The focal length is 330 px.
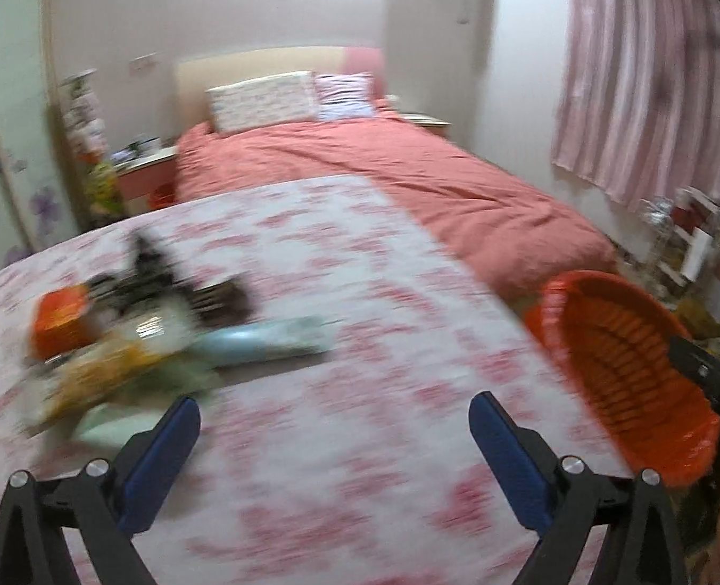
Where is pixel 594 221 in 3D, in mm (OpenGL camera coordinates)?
(1818, 567, -2015)

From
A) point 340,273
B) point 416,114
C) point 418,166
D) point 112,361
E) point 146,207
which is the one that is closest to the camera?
point 112,361

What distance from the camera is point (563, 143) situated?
1.979 meters

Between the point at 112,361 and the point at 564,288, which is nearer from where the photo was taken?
the point at 112,361

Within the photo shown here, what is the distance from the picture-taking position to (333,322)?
0.774ft

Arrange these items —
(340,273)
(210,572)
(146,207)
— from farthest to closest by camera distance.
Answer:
(146,207), (340,273), (210,572)

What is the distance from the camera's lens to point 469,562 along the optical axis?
11.3 centimetres

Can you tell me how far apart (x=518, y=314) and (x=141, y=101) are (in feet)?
7.645

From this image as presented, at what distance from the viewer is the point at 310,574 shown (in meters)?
0.108

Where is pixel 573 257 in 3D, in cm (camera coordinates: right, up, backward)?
(66.4, 11.5, -85.7)

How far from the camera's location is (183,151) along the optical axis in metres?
1.441

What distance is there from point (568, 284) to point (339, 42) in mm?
2397

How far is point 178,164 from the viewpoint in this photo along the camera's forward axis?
1381mm

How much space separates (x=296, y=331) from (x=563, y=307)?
0.250 metres

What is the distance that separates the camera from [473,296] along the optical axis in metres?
0.268

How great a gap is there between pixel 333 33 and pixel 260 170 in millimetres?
1512

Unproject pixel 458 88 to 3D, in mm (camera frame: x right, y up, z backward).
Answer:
(927, 1865, -2479)

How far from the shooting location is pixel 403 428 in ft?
0.573

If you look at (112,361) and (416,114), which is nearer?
(112,361)

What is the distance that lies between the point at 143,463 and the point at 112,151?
2.402m

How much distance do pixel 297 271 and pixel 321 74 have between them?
2.181 metres

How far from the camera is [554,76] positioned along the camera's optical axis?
182.6cm

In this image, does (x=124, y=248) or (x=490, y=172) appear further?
(x=490, y=172)
